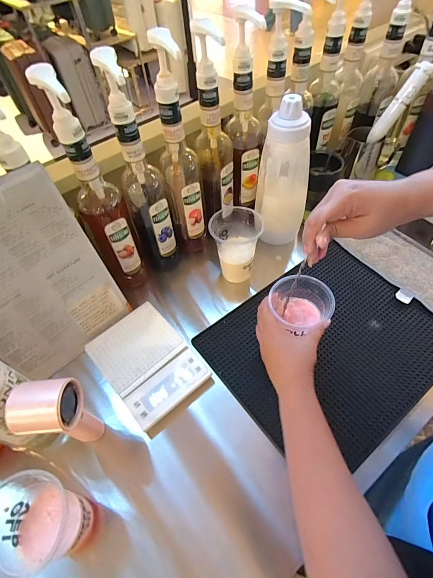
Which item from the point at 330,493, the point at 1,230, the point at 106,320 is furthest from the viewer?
the point at 106,320

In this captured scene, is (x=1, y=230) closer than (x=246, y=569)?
Yes

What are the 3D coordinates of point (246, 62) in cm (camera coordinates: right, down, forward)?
(4.6, -35.3, 48.2)

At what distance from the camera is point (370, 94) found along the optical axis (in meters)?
0.71

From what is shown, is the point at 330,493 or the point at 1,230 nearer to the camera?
the point at 330,493

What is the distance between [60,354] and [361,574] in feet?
1.56

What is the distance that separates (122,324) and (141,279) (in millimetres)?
118

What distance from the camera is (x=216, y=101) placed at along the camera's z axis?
48.5cm

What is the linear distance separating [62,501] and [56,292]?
271 millimetres

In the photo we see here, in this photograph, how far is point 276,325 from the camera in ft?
1.42

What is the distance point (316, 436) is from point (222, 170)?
1.469 ft

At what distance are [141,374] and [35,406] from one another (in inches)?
6.40

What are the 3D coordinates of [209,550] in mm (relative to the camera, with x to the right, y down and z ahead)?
(-18, 718, 851)

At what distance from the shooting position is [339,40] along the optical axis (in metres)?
0.57

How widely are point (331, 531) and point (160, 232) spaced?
47.0 centimetres

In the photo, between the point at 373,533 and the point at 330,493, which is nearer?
the point at 373,533

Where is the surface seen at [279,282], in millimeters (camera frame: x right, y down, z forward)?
(98, -10, 477)

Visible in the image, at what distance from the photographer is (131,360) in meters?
0.49

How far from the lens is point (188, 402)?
18.84 inches

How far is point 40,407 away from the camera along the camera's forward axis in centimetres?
34.2

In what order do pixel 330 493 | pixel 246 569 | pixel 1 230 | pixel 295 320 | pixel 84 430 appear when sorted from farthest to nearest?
1. pixel 246 569
2. pixel 295 320
3. pixel 84 430
4. pixel 1 230
5. pixel 330 493

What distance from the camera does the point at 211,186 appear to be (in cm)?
58.3

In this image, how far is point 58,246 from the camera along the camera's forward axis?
1.434ft
